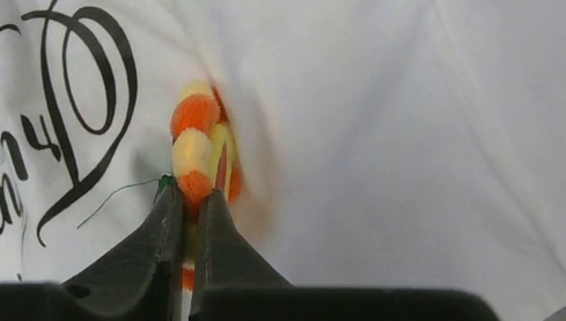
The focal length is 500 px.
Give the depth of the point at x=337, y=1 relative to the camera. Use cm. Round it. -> 17 cm
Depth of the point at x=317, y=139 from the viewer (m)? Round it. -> 0.19 m
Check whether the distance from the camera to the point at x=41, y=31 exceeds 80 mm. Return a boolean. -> true
